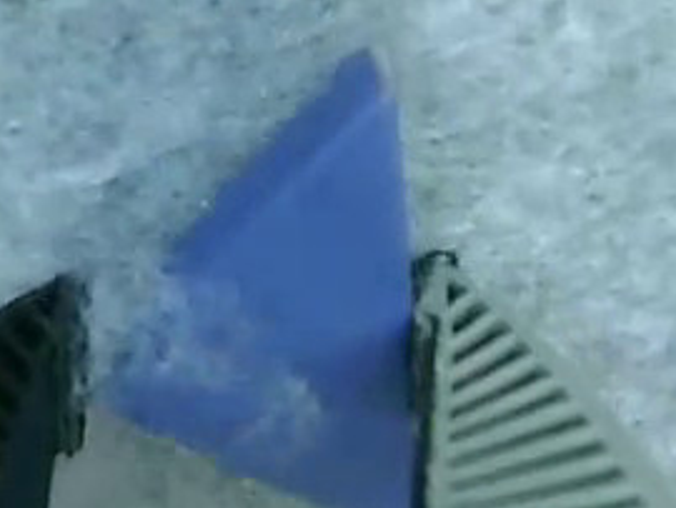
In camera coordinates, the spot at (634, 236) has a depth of 0.12 m.
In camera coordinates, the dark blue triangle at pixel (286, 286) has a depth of 0.11 m.
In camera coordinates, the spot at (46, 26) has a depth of 0.10 m.
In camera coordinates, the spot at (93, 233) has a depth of 0.11 m.
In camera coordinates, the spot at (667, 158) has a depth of 0.12 m.
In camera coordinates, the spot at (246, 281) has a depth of 0.11 m.
